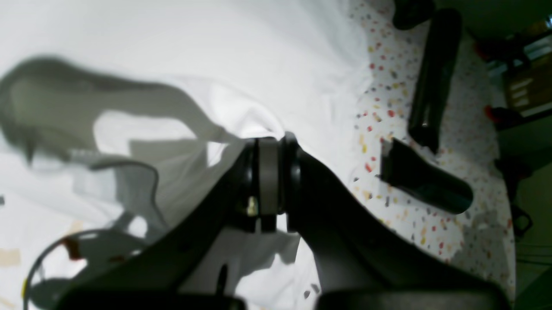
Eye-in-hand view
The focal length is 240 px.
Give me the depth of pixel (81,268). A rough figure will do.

The camera sees pixel (81,268) at a depth of 6 in.

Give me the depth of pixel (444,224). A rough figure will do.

The camera sees pixel (444,224) at a depth of 15 in.

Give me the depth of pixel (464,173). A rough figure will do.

The camera sees pixel (464,173) at a depth of 18 in.

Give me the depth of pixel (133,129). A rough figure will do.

The camera sees pixel (133,129) at a depth of 7 in.

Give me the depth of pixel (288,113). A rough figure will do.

The camera sees pixel (288,113) at a depth of 11 in.

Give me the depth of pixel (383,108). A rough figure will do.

The camera sees pixel (383,108) at a depth of 14 in.

